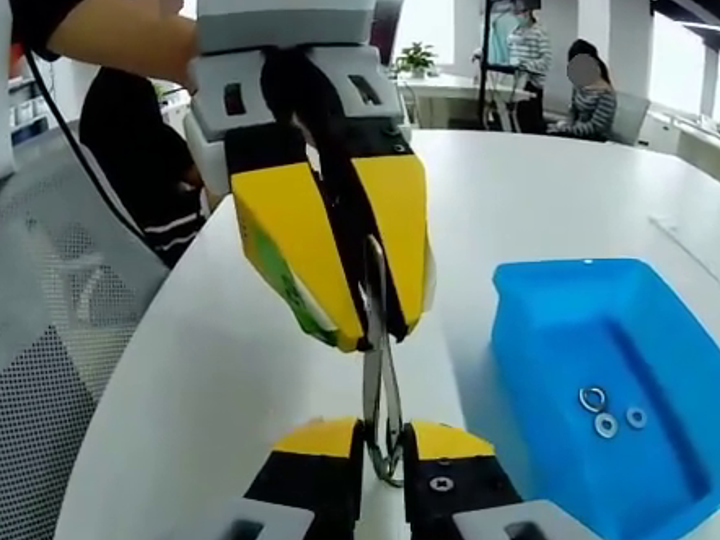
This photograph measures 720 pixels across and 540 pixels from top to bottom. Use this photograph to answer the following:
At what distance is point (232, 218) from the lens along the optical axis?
38.3cm

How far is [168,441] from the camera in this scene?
0.155 m

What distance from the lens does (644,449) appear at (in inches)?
4.66

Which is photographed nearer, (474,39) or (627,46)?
(627,46)

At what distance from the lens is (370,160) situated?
93 millimetres

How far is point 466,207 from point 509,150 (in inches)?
12.08

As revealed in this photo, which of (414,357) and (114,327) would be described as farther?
(114,327)

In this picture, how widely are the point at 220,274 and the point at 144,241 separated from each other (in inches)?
3.53

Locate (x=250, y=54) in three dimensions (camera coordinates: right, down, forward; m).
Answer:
(-0.048, -0.090, 0.118)

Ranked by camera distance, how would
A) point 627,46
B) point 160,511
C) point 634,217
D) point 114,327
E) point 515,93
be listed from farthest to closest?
point 627,46 → point 515,93 → point 634,217 → point 114,327 → point 160,511

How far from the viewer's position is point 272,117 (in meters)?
0.096

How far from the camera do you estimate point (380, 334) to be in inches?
2.89

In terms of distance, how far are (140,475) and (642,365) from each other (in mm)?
310

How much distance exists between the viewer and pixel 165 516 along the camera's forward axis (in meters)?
0.117

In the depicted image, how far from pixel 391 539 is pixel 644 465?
13.5cm

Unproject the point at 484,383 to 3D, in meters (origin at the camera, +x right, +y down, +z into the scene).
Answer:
(0.071, 0.066, 0.181)

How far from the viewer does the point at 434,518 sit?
0.058 m
